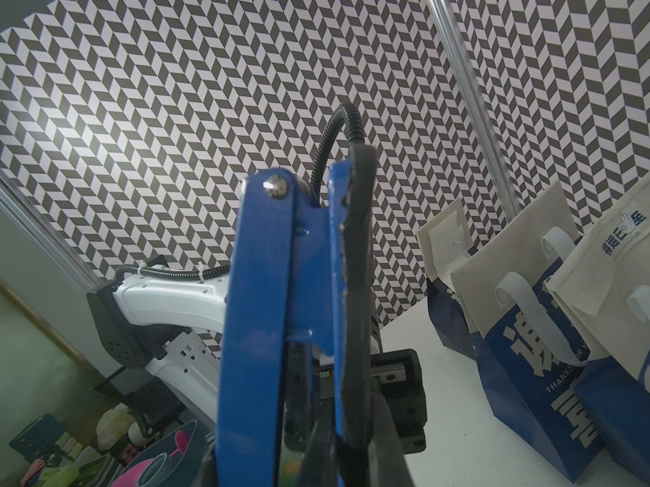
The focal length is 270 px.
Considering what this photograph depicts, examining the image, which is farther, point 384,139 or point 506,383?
point 384,139

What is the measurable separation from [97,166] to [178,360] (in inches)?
17.81

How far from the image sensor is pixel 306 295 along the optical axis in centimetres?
8.5

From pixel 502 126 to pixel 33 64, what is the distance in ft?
3.225

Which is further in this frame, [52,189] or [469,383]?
[52,189]

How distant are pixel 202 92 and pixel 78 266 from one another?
451 mm

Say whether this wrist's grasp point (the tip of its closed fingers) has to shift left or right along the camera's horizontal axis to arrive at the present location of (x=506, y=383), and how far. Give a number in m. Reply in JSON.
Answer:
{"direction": "right", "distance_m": 0.193}

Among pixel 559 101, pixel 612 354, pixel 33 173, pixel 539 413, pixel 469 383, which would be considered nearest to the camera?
pixel 612 354

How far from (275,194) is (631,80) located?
60.3 centimetres

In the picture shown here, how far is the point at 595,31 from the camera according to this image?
407 millimetres

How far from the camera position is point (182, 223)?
636 mm

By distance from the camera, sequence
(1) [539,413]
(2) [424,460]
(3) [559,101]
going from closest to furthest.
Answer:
(1) [539,413]
(2) [424,460]
(3) [559,101]

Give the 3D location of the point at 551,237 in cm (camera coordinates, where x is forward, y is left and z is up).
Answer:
(29.0, -24.6, 0.6)

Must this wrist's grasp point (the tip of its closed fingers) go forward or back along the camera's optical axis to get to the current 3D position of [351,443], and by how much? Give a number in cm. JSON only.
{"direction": "back", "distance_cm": 2.5}

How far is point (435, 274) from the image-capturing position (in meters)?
0.447

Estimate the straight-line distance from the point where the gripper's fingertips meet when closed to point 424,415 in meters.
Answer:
0.120

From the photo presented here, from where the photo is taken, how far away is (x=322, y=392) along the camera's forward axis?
167 mm

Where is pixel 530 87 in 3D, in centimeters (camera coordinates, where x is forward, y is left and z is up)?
(54.1, -41.1, 29.1)

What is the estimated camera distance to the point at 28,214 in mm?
580

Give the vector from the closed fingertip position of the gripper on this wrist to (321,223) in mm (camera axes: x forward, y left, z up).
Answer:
(-6, 8, 59)

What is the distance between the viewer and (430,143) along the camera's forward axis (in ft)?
2.271

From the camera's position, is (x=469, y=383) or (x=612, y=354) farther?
(x=469, y=383)

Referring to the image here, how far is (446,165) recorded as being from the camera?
711 millimetres

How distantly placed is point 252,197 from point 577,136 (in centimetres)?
67.4

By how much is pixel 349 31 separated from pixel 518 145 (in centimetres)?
46.1

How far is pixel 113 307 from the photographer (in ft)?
1.117

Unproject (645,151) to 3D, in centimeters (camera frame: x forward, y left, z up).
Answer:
(42.4, -51.2, 13.9)
